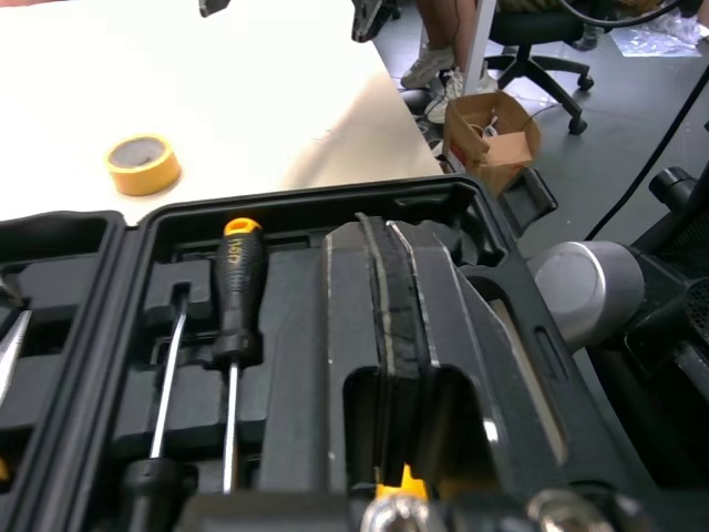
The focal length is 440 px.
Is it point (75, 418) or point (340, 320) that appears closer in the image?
point (340, 320)

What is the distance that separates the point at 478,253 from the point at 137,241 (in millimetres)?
176

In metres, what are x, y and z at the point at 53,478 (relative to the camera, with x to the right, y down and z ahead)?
(-0.101, 0.073, 0.144)

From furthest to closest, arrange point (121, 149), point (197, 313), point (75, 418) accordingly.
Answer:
1. point (121, 149)
2. point (197, 313)
3. point (75, 418)

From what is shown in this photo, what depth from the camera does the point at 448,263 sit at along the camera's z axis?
72mm

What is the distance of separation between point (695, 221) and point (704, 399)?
21.3 cm

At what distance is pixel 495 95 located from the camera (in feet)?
4.402

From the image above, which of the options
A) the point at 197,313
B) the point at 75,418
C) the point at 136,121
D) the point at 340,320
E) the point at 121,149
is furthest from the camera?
the point at 136,121

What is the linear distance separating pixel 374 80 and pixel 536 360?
336mm

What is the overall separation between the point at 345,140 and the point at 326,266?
0.984ft

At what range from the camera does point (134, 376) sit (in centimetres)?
17.3

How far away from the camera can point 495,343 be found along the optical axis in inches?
2.47

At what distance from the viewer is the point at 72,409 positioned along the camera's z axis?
16.0cm

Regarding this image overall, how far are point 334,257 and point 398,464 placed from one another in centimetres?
3.4

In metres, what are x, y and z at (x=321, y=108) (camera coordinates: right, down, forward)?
(-0.030, -0.140, 0.393)

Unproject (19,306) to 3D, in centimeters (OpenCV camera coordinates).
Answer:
(-15.1, 2.0, 19.3)

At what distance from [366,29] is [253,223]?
0.113m

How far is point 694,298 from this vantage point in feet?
0.797

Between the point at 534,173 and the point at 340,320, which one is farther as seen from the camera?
the point at 534,173

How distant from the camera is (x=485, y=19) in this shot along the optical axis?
123.3 centimetres

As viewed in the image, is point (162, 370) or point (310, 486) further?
point (162, 370)

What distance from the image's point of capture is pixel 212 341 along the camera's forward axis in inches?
7.87

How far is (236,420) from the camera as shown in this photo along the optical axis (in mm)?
165
